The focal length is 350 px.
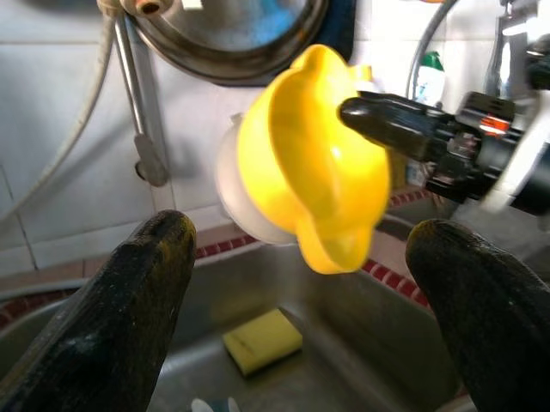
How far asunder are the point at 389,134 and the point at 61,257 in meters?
0.450

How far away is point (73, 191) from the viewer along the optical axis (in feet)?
1.482

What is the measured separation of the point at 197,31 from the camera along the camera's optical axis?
41.9 cm

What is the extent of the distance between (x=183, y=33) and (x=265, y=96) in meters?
0.264

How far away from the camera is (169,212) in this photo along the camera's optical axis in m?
0.098

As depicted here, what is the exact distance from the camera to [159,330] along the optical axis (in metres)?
0.075

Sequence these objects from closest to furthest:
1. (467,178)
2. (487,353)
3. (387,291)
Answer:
(487,353), (467,178), (387,291)

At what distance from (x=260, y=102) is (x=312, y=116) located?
0.057 m

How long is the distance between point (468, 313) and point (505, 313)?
11 mm

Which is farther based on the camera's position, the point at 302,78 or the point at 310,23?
the point at 310,23

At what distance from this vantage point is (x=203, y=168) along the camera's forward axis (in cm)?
52.7

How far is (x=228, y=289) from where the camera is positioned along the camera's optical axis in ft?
1.609

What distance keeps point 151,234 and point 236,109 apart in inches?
18.64

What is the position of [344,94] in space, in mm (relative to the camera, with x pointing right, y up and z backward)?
(50, 80, -252)

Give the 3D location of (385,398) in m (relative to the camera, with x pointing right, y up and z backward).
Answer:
(0.123, -0.219, -0.385)

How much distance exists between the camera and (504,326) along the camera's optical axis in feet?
0.210

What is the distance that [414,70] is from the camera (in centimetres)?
62.4

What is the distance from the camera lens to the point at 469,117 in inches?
8.17

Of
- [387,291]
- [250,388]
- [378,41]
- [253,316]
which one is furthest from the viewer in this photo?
[378,41]

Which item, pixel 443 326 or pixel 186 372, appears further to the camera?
pixel 186 372

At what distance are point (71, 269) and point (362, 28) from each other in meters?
0.591

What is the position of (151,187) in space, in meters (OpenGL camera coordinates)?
(-0.179, 0.023, -0.498)
